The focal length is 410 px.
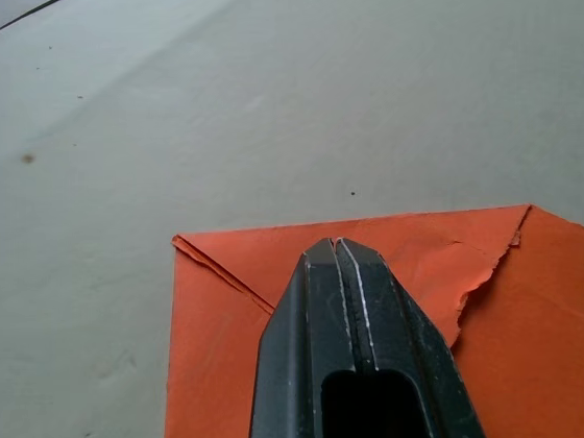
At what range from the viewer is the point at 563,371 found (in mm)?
90

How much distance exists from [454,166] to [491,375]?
0.064 metres

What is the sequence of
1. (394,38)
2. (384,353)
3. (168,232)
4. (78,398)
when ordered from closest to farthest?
(384,353) < (78,398) < (168,232) < (394,38)

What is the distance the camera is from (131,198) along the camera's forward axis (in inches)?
4.64

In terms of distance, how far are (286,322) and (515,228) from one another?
7.6 cm

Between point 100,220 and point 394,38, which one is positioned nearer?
point 100,220

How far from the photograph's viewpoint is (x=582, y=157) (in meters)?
0.130

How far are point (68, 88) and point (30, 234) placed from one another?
0.190 feet

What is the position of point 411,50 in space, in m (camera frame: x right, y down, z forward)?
(0.047, -0.066, 0.161)

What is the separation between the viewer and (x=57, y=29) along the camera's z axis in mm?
159

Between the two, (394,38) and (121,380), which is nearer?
(121,380)

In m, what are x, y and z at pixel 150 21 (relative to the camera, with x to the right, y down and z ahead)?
(-0.056, -0.078, 0.165)

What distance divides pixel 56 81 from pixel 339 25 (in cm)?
10.8

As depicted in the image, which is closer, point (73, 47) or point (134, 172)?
point (134, 172)

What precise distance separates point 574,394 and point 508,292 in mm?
25

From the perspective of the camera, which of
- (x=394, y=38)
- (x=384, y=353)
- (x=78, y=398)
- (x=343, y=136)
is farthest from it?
(x=394, y=38)

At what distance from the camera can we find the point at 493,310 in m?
0.097

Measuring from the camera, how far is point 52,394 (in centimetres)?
8.8

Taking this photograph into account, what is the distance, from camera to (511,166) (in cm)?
12.7

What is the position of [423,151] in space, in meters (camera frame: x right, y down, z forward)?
(0.042, -0.022, 0.131)

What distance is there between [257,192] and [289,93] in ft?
0.147

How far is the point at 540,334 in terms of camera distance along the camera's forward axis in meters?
0.095

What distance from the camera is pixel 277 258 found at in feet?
0.348
